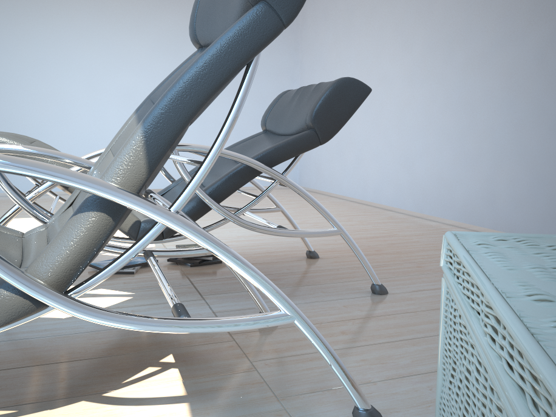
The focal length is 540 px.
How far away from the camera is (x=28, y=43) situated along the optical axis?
6137 millimetres

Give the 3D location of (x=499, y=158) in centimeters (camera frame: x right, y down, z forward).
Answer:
(157, -35, 381)

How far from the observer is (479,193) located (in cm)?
402

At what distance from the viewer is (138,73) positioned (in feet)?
21.6

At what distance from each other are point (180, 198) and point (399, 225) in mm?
3390

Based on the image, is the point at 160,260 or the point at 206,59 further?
the point at 160,260

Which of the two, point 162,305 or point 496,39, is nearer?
point 162,305

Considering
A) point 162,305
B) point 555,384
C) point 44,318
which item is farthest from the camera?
point 162,305

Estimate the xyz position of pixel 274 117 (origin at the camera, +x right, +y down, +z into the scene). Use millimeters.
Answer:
(-17, -467, 2758)

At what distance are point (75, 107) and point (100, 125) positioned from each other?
348 millimetres

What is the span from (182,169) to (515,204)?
2583 millimetres

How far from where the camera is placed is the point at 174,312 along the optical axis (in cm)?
120

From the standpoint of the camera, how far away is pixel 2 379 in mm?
1555

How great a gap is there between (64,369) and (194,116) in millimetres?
953

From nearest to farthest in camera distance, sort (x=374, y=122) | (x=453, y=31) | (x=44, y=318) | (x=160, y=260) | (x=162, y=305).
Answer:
(x=44, y=318)
(x=162, y=305)
(x=160, y=260)
(x=453, y=31)
(x=374, y=122)

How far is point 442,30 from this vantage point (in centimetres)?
435

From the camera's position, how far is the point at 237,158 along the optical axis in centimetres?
212

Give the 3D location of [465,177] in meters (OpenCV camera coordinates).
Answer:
(1.45, -0.24, 4.16)

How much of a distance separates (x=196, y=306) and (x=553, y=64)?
8.77 feet

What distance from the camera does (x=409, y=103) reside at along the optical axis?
4837mm

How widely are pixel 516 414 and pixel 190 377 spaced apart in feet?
3.96

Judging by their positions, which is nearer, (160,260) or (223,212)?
(223,212)

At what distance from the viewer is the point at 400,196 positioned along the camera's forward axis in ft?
16.5
